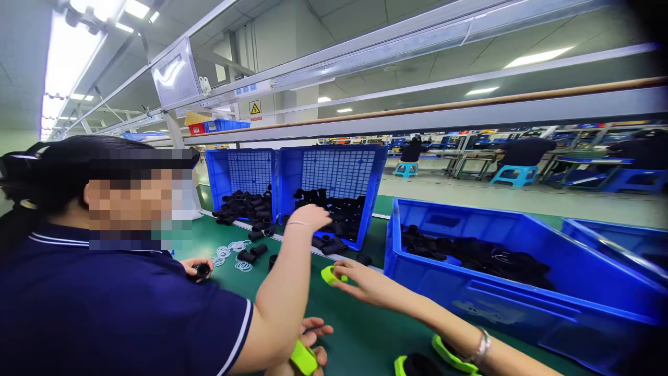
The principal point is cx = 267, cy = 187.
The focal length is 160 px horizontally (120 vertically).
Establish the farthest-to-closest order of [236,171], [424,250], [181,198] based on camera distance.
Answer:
[236,171] > [181,198] > [424,250]

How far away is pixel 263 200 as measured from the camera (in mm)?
854

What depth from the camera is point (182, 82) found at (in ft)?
2.031

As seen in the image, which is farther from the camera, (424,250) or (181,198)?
(181,198)

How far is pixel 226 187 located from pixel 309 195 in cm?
48.4

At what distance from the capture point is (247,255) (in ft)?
1.809

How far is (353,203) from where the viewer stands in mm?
693

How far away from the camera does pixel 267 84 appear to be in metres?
0.639

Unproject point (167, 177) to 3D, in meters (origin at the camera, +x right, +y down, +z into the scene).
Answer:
(-0.218, -0.028, 0.359)

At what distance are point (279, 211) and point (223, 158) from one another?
487 millimetres

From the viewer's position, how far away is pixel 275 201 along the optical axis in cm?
75.3

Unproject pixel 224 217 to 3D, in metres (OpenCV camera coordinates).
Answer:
(-0.211, 0.195, 0.813)

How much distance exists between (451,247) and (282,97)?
2.242 m

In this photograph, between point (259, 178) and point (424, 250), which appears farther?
point (259, 178)

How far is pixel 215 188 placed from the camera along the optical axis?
88.6 centimetres

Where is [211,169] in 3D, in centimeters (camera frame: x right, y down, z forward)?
(-28.3, -11.9, 83.5)

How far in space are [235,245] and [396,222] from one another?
1.870 feet

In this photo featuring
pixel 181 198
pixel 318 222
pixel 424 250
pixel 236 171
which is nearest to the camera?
pixel 318 222

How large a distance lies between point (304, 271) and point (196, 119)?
90.7 cm

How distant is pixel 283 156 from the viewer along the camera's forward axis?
68.9 centimetres

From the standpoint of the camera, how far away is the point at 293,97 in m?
1.902

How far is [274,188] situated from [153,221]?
49.2 centimetres
